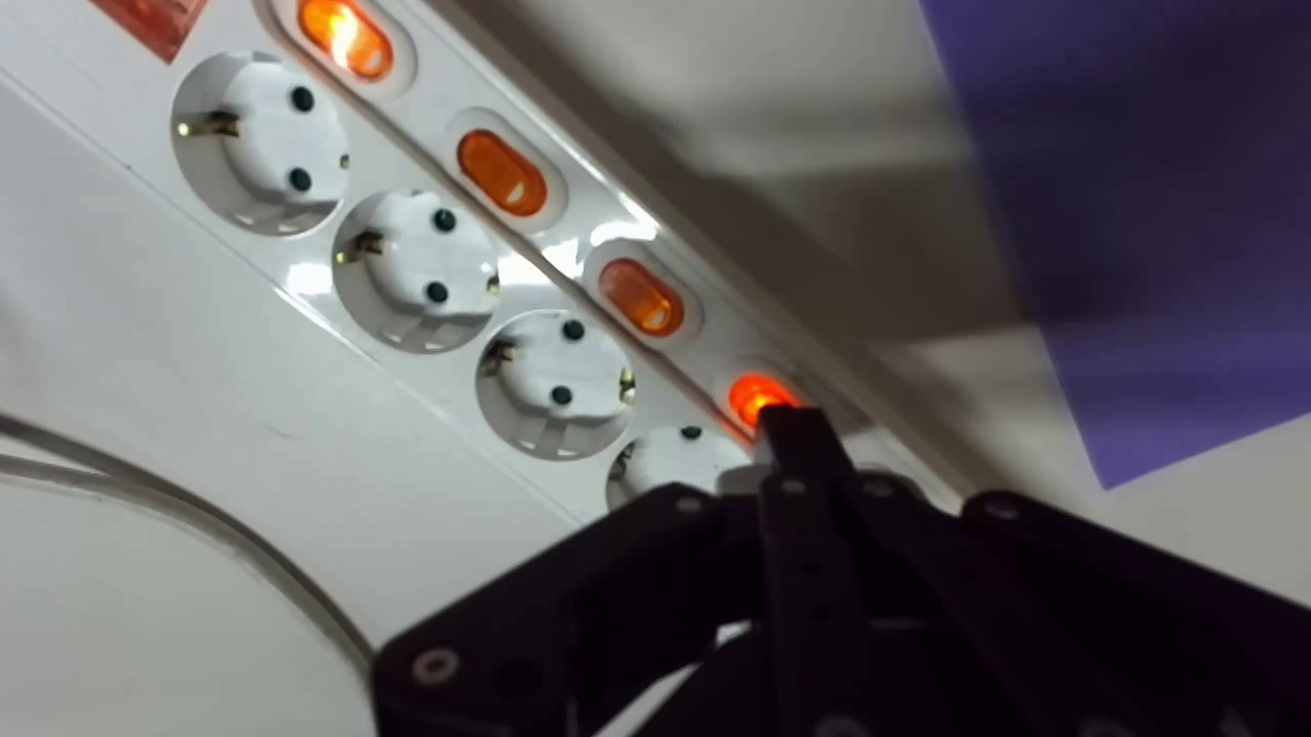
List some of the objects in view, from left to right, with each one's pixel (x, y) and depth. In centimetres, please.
1. grey cable: [117, 478]; 24.8 cm
2. white power strip: [196, 330]; 22.6 cm
3. purple sheet: [1147, 163]; 19.3 cm

